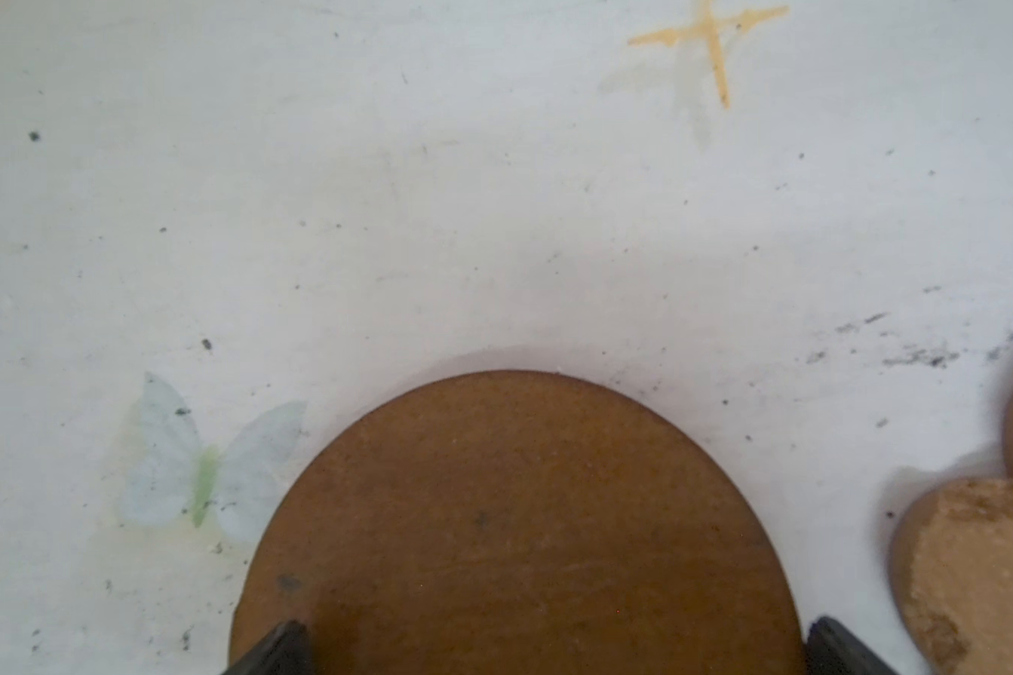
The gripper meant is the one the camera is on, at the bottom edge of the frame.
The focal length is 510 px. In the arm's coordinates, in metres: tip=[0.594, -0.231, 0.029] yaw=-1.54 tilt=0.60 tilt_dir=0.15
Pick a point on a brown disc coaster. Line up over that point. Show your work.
Brown disc coaster: at (520, 514)
Where the gripper would land: (555, 658)
Error right in the image ≈ -0.005 m
Error up in the image ≈ 0.025 m
Image right, in the arm's axes = (cos(yaw), sin(yaw)) = (cos(-1.54), sin(-1.54)) = (0.031, -1.000)
Image up, in the arm's axes = (-sin(yaw), cos(yaw)) = (1.000, 0.031)
Move = error right · image right + error up · image up = -0.005 · (0.031, -1.000) + 0.025 · (1.000, 0.031) = (0.025, 0.006) m
Target = tip + move = (0.594, -0.231) + (0.025, 0.006) = (0.619, -0.225) m
Length of the move = √(0.025² + 0.006²) = 0.026 m
Lined up already (within 0.02 m)? 0.026 ≥ 0.02, so no
